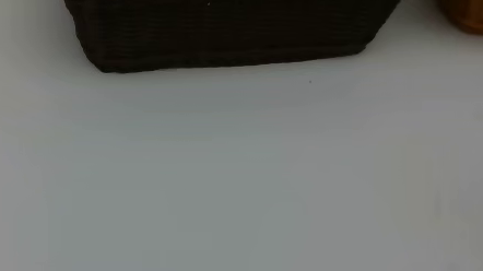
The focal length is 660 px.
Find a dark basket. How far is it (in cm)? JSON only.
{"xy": [143, 18], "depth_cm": 47.8}
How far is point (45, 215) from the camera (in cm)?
45.6
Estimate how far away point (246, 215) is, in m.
0.47
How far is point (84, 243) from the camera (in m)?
0.45
